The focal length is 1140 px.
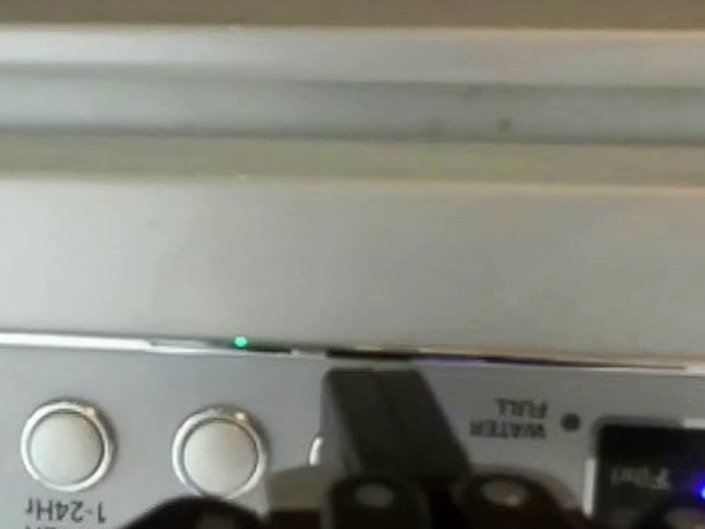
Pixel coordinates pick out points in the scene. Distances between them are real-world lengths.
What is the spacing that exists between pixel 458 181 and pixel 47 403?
0.076m

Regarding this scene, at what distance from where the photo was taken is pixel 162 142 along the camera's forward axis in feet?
0.627

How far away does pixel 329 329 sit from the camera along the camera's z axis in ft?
0.606

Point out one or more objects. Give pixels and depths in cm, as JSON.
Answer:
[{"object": "white button", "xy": [221, 455], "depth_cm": 18.6}]

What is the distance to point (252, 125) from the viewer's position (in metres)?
0.195

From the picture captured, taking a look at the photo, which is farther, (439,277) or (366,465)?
(439,277)

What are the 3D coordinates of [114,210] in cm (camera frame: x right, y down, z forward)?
(-3.9, -0.9, 18.2)

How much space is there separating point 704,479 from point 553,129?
0.061m

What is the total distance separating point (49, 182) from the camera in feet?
0.595

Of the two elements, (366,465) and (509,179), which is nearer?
(366,465)

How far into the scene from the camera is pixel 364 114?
0.643 ft

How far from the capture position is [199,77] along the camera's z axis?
19.1 cm

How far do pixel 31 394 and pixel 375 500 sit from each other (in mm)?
81

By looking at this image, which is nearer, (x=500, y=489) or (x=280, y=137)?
(x=500, y=489)

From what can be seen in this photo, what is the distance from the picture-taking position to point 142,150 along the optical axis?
0.188 meters

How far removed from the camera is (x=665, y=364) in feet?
0.612

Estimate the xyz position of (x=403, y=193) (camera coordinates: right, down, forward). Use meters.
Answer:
(0.008, -0.011, 0.183)
